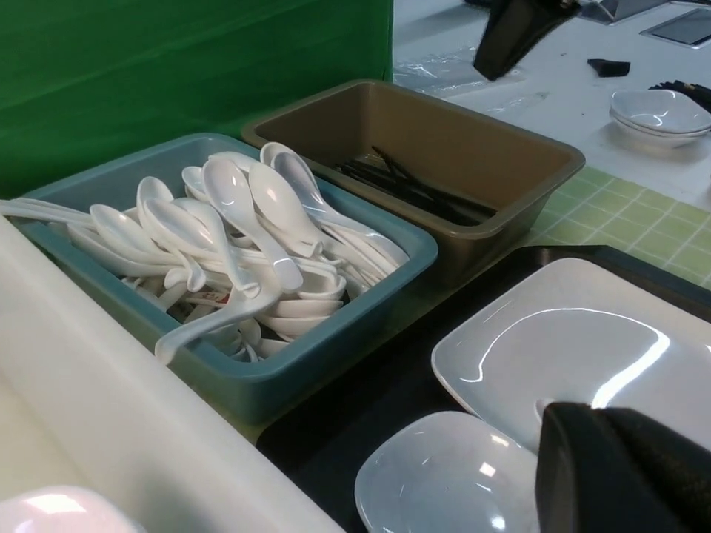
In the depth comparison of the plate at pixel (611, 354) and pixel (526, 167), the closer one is the plate at pixel (611, 354).
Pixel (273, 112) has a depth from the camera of 0.756 m.
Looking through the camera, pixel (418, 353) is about 0.569 m away.
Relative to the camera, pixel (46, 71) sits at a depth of 0.581 m.
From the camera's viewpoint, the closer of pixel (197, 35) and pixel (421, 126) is pixel (197, 35).
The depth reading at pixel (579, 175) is 0.859 m.
